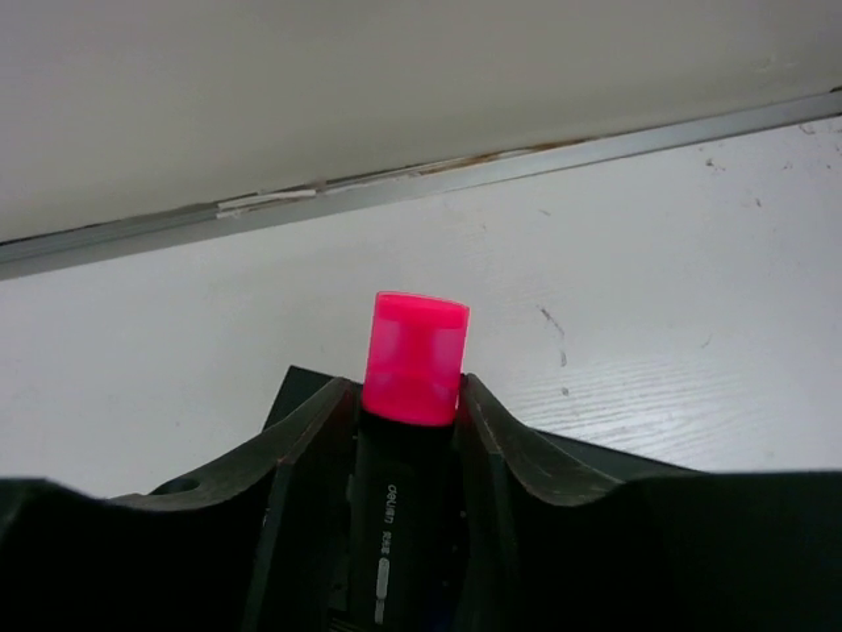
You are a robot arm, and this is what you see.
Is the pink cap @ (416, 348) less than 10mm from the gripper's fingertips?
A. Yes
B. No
B

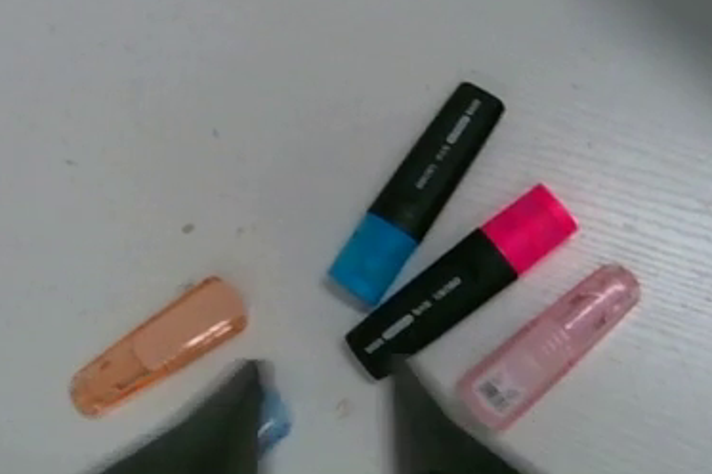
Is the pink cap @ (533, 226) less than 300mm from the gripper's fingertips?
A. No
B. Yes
B

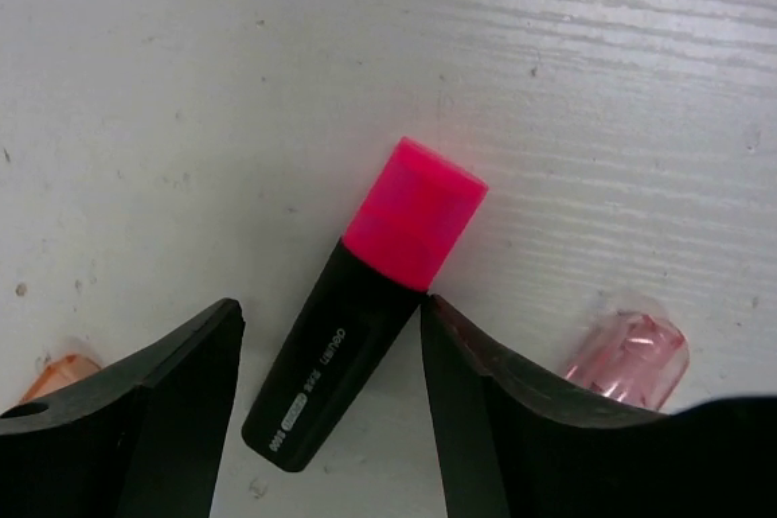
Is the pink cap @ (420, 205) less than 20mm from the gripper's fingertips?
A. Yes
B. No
B

